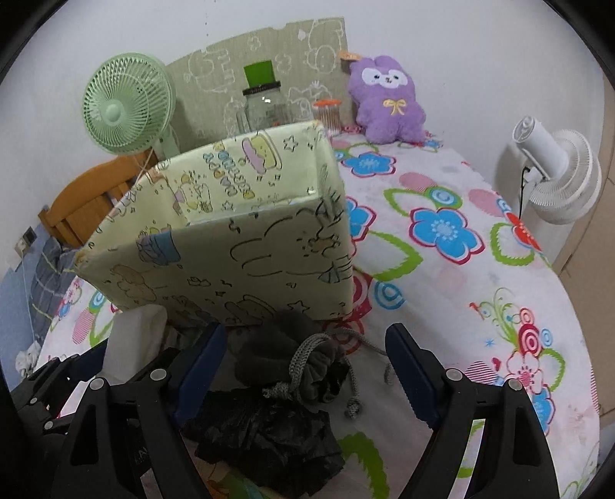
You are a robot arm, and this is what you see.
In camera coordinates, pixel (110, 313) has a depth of 0.21 m.
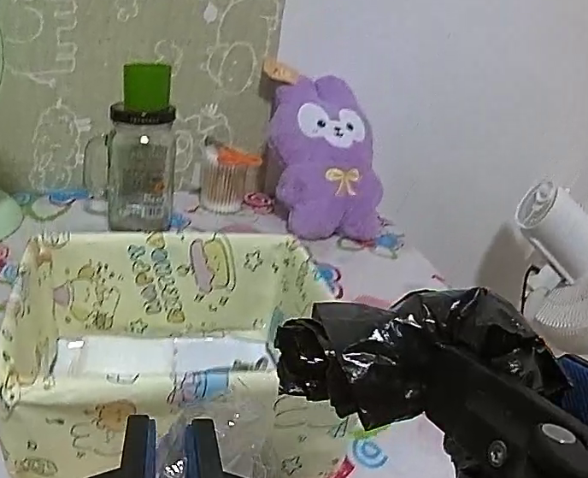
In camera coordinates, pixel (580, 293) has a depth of 0.76 m.
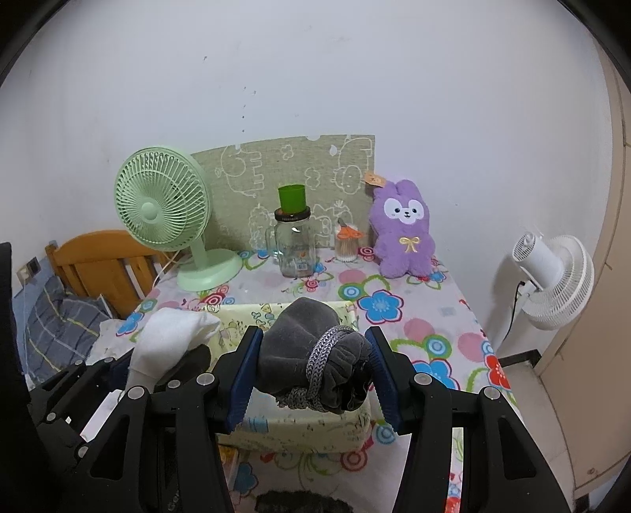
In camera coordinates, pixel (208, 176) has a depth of 0.55 m.
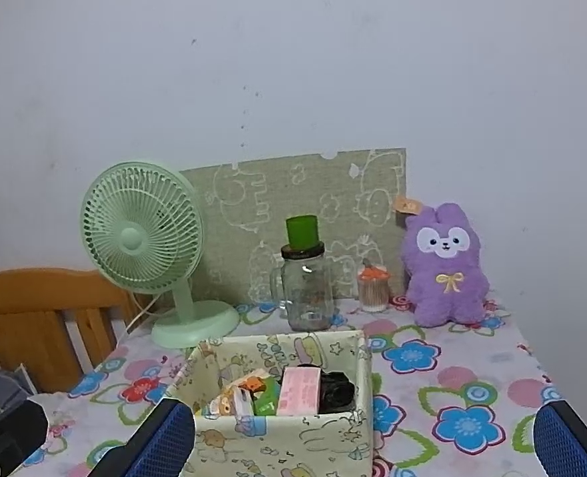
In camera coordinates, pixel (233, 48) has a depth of 0.72 m.
